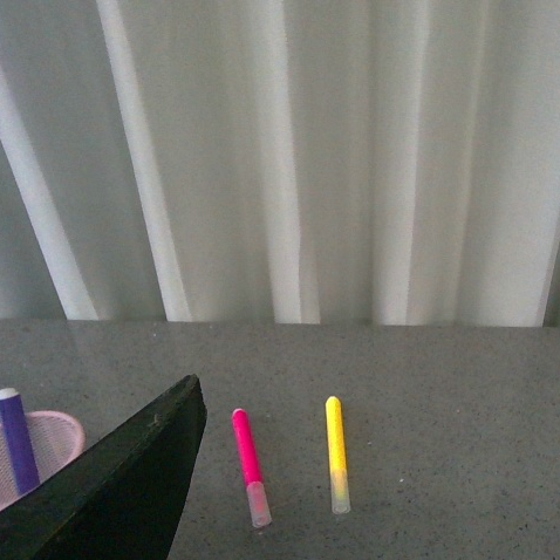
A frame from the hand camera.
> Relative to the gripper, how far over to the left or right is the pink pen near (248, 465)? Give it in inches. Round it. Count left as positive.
+4
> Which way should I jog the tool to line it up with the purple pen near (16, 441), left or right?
left
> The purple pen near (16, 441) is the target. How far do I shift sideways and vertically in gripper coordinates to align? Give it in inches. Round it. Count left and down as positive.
+10, +8
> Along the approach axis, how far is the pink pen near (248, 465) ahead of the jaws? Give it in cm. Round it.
21
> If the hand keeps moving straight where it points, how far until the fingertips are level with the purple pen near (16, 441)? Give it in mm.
156
